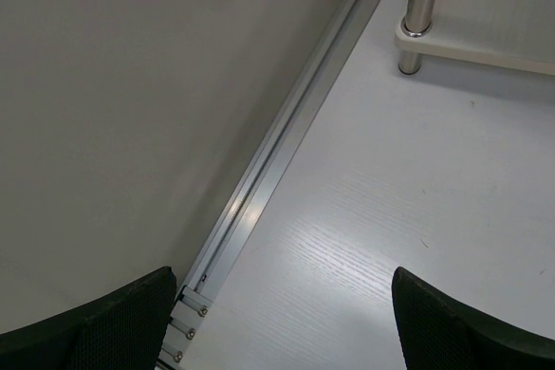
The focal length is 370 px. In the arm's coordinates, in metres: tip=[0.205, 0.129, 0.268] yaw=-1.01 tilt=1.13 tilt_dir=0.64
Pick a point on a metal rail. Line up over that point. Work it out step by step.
Metal rail: pixel (268, 179)
Spot straight below the gripper: (329, 303)
Offset right in the picture ≈ -0.072 m
Offset up in the picture ≈ 0.145 m
Picture right, in the arm's axes = (cos(yaw), sin(yaw)) = (cos(-1.01), sin(-1.01)) = (0.532, -0.847)
Picture up, in the arm's axes = (-sin(yaw), cos(yaw)) = (0.847, 0.532)
Move = offset right * picture right + offset up * picture up = -0.072 * (0.532, -0.847) + 0.145 * (0.847, 0.532) = (0.085, 0.138) m
Target = tip + move = (0.205, 0.129) + (0.085, 0.138) = (0.290, 0.267) m
Length of the move = sqrt(0.085^2 + 0.138^2) = 0.162 m
Already lined up (within 0.02 m)? 0.162 >= 0.02, so no
